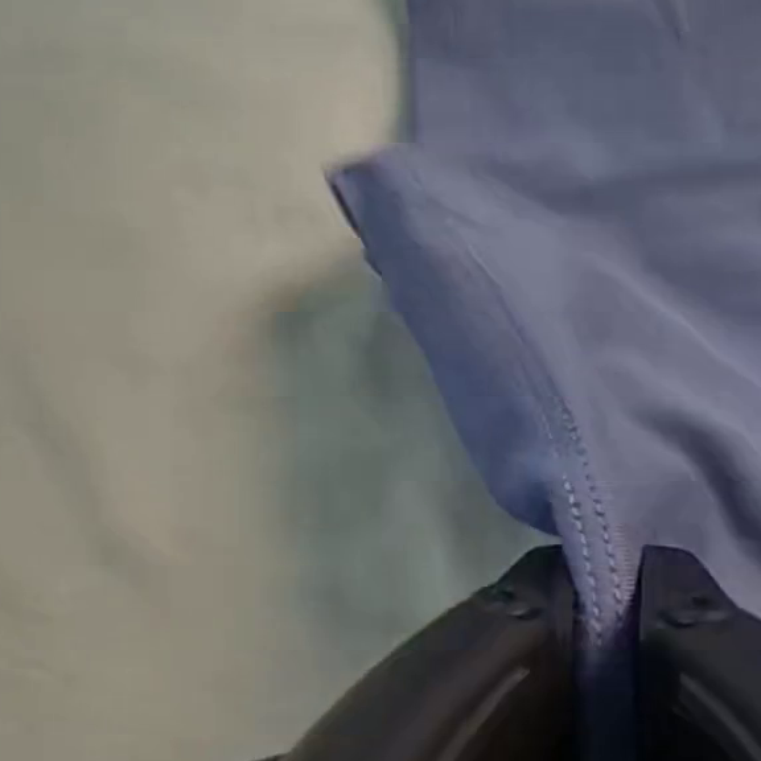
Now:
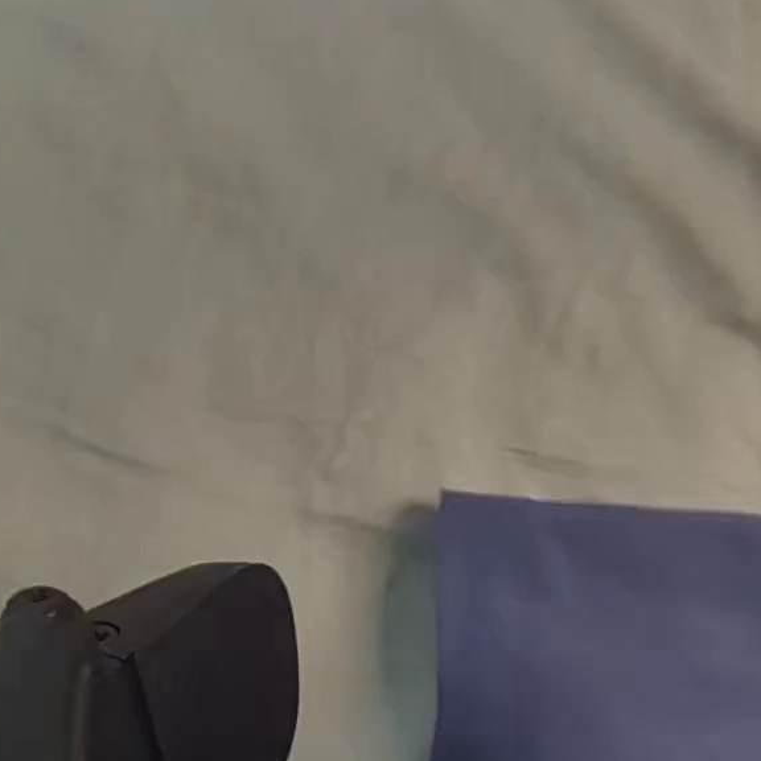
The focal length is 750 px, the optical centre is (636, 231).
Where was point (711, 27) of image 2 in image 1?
out of view
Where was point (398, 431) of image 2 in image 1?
[319, 145]
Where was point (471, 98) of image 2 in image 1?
out of view
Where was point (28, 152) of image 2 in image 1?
[43, 116]
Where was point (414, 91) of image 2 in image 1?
out of view
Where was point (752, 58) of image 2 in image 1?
out of view
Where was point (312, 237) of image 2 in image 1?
[246, 73]
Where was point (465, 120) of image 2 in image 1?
out of view
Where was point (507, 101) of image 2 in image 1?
out of view
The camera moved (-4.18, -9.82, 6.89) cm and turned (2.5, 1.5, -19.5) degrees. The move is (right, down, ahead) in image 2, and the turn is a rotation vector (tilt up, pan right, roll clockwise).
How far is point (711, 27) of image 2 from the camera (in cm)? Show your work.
Match in image 1: out of view, so can't triangulate
Estimated depth ≈ 28.0 cm
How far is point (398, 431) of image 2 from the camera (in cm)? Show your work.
Match in image 1: (319, 145)
Lens distortion: too large to triangulate
Estimated depth ≈ 16.2 cm
